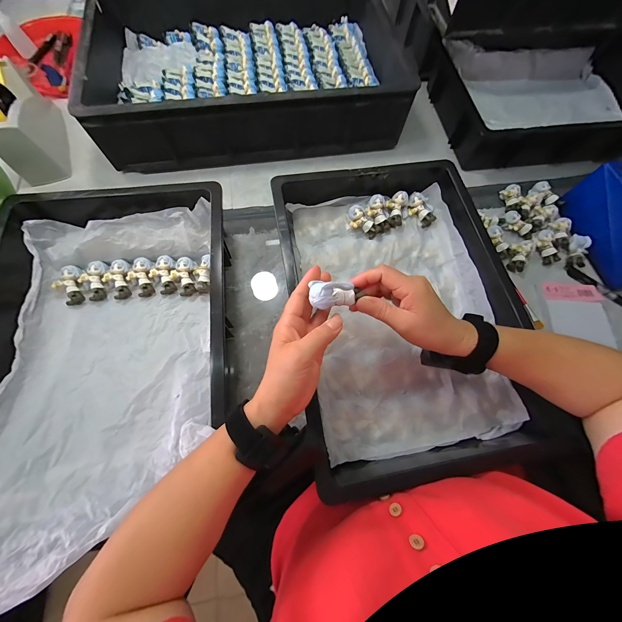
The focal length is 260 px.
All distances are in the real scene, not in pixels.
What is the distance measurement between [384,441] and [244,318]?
27.2 cm

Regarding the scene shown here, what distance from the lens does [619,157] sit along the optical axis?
50.2cm

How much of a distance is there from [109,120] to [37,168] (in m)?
0.182

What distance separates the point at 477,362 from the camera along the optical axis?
0.295 metres

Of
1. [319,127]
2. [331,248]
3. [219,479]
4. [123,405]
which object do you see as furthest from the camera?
[319,127]

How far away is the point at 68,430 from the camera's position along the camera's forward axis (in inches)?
13.39

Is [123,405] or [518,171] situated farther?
[518,171]

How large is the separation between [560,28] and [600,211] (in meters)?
0.370

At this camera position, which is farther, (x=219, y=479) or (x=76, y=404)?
(x=76, y=404)

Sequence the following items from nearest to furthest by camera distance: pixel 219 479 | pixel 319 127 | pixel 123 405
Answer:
pixel 219 479 → pixel 123 405 → pixel 319 127

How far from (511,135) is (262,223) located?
1.565 ft

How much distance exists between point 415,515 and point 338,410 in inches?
5.46

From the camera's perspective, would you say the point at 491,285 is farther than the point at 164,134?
No

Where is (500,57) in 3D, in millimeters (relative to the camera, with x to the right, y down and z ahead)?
(411, -550, 573)

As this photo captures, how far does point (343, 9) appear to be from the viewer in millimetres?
615

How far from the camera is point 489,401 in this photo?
0.359 meters

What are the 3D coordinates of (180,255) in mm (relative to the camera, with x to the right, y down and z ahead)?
(-213, -92, 431)

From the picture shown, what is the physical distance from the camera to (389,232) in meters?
0.468

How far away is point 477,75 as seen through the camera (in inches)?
23.46

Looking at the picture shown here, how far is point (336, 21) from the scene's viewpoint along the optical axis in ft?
2.051

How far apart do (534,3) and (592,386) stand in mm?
645

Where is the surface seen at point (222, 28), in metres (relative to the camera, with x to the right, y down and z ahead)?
(-0.199, -0.632, 0.589)

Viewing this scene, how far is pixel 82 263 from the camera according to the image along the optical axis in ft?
1.385
